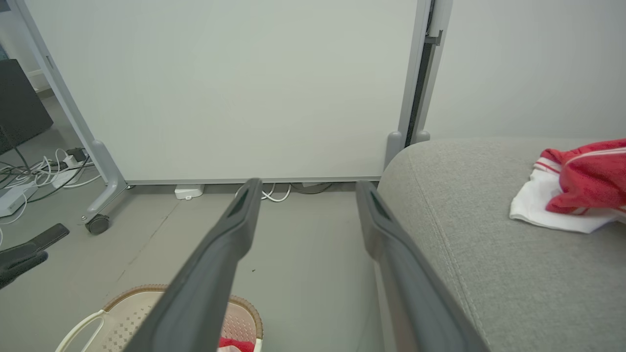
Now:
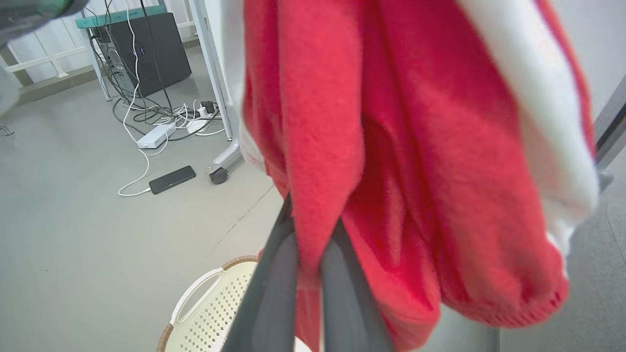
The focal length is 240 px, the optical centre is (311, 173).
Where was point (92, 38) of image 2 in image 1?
out of view
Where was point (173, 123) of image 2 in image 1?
[33, 181]
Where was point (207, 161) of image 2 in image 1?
[80, 211]
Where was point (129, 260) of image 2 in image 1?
out of view
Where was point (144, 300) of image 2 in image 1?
out of view
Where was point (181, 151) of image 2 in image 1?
[47, 210]
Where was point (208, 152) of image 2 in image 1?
[82, 203]
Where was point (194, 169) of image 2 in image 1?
[66, 226]
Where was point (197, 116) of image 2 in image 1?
[64, 167]
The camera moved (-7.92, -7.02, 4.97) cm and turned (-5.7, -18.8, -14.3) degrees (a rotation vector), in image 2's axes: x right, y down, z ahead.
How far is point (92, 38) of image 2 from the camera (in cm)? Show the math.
In image 1: out of view, so can't triangulate
Depth by eye ≈ 131.6 cm
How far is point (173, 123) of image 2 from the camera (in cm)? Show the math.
In image 1: (33, 181)
Lens distortion: too large to triangulate
Depth by eye ≈ 125.8 cm
